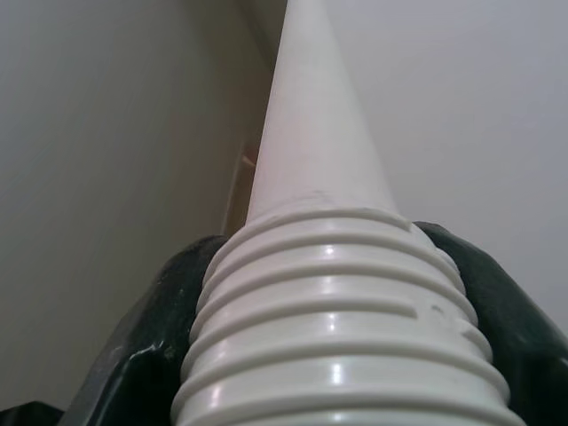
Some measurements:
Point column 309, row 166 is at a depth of 7 centimeters.
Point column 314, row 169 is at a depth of 7 centimeters.
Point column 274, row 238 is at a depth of 6 centimeters.
